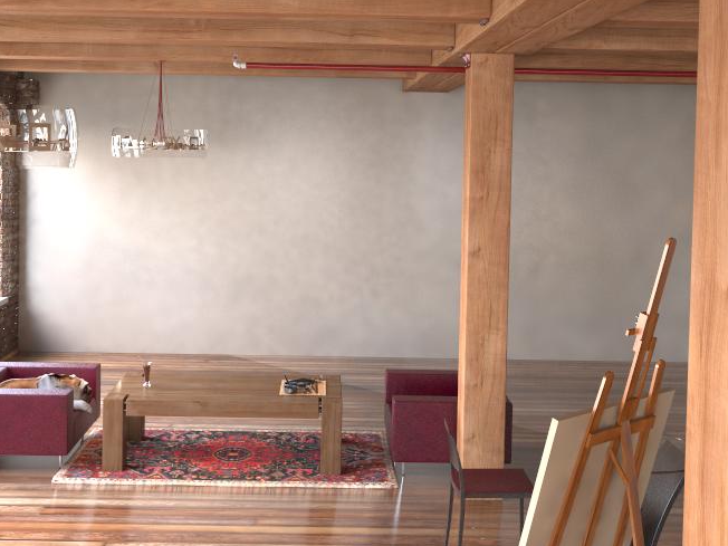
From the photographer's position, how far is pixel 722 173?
2456 mm

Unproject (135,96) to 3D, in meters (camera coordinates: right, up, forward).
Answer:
(-2.62, 2.02, 11.16)

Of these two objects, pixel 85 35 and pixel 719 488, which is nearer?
pixel 719 488

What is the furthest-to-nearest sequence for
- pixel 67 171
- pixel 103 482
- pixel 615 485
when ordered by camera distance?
pixel 67 171 > pixel 103 482 > pixel 615 485

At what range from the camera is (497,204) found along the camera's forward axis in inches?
267

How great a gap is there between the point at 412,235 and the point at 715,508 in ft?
29.6

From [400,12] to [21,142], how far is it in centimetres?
232

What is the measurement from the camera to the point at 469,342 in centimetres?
688

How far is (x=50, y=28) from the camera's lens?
21.3ft

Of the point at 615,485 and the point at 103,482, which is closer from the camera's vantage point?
the point at 615,485

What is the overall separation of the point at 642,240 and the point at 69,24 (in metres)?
7.41

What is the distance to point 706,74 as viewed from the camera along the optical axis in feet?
8.38

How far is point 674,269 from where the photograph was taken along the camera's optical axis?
11.7 metres

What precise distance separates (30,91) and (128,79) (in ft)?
3.58

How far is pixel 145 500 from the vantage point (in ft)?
22.4

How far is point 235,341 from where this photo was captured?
11.6 m

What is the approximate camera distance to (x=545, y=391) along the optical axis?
1021 cm

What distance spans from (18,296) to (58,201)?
1193 mm

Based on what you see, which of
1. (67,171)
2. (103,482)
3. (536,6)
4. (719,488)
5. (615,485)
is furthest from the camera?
(67,171)

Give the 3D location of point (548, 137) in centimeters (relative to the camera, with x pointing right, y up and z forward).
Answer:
(214, 156, 1141)

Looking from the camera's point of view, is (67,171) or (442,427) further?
(67,171)

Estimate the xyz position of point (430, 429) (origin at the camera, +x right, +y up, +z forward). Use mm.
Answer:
(478, -1121, 7301)

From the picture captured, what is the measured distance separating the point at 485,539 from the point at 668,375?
541cm
